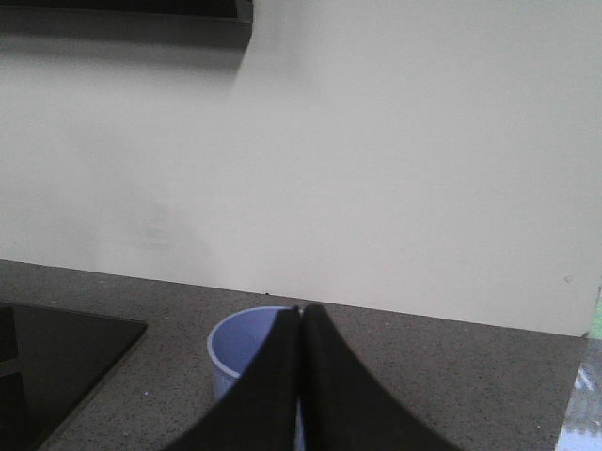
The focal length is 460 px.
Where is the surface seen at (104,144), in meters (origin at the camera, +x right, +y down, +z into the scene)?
(-0.240, -0.086, 0.557)

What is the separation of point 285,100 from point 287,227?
14.9cm

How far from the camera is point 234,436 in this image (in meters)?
0.063

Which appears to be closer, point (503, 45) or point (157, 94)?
point (503, 45)

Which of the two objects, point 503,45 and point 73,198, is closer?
point 503,45

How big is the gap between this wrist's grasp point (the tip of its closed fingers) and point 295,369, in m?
0.034

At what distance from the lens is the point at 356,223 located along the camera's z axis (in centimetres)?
53.5

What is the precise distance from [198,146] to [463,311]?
36.5 centimetres

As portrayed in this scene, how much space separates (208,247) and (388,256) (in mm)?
219

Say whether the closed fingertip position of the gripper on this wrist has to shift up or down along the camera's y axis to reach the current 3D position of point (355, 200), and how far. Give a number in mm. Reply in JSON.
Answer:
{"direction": "up", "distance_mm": 49}

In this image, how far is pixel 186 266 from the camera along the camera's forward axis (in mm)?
581

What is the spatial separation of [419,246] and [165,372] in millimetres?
301

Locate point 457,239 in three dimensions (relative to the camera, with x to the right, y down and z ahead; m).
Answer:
(0.172, 0.026, 0.520)

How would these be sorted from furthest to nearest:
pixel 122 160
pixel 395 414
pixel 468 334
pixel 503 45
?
pixel 122 160, pixel 468 334, pixel 503 45, pixel 395 414

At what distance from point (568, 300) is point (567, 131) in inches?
7.31

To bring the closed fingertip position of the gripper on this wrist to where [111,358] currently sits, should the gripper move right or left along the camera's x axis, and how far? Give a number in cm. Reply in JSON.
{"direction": "left", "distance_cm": 17.4}

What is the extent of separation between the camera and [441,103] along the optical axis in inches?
18.88

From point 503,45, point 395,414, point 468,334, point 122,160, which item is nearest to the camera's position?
point 395,414

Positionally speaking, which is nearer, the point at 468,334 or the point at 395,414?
the point at 395,414

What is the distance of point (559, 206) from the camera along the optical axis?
491mm

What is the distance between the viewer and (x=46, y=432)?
33.5cm

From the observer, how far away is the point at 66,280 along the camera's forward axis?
0.565 meters

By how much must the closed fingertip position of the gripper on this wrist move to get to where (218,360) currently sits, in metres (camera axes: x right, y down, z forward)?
(-0.054, 0.058, 0.169)

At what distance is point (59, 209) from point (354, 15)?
430mm

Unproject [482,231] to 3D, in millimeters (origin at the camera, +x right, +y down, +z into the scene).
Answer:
(197, 18, 513)

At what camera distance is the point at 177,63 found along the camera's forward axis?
1.688ft

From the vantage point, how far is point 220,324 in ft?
0.988
